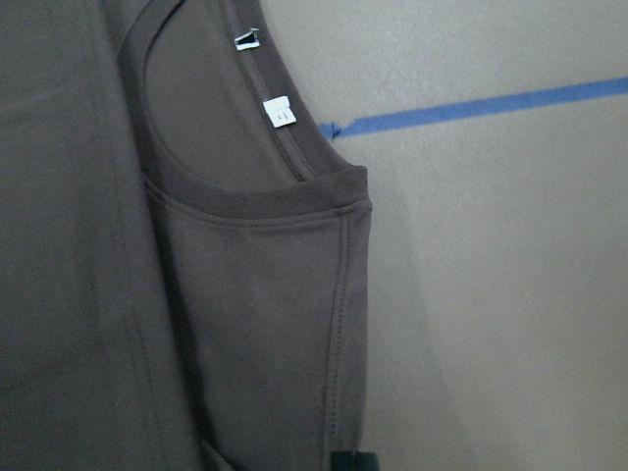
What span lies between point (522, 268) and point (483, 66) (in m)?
0.12

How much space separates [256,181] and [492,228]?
121mm

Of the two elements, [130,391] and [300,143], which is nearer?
[130,391]

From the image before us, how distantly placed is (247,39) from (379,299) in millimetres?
165

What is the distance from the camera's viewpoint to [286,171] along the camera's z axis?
0.770 ft

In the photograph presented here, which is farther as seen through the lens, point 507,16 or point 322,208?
point 507,16

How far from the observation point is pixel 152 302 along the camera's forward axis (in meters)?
0.22

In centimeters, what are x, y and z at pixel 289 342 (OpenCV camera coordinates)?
(-1.2, 5.0, 20.9)

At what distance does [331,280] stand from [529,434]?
4.23 inches

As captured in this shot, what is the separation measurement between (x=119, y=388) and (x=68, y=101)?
0.16 meters

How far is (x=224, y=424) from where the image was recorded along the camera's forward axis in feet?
0.67

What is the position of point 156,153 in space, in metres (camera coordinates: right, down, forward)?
(-0.087, -0.044, 0.248)

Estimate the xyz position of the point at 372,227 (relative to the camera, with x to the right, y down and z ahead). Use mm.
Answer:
(28, -3, 226)

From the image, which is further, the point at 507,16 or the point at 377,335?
the point at 507,16

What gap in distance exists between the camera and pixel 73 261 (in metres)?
0.23

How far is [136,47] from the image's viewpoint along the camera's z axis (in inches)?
10.53

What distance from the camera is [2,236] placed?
0.786ft

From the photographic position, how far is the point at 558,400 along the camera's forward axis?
0.20 meters

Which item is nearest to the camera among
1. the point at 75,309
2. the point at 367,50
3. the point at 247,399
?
the point at 247,399

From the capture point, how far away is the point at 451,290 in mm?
214

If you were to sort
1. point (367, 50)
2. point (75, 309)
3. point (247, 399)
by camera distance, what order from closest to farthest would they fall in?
point (247, 399) → point (75, 309) → point (367, 50)

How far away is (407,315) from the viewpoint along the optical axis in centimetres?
21.2

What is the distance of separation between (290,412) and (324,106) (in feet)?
0.52
